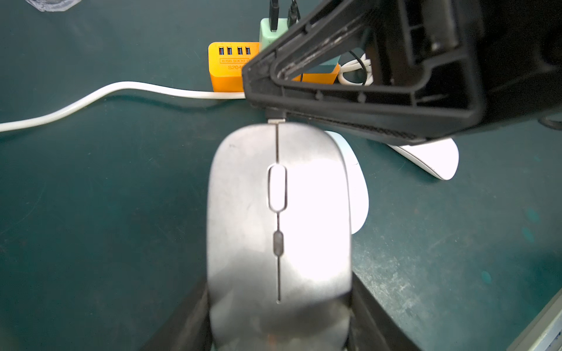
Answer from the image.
The z-distance from the camera to the wireless mouse at (278, 213) is 7.7 centimetres.
The z-distance from the camera to the point at (414, 157) is 23.5 centimetres.
The z-distance from the camera to the point at (220, 298) is 7.5 centimetres.
The z-distance from the camera to the point at (332, 288) is 7.5 centimetres.
The z-distance from the camera to the point at (123, 131) is 21.4 centimetres.
The z-distance from the camera to the point at (238, 152) is 8.2 centimetres.
From the point at (414, 157) to the wireless mouse at (278, 213) it is 22.9 centimetres.
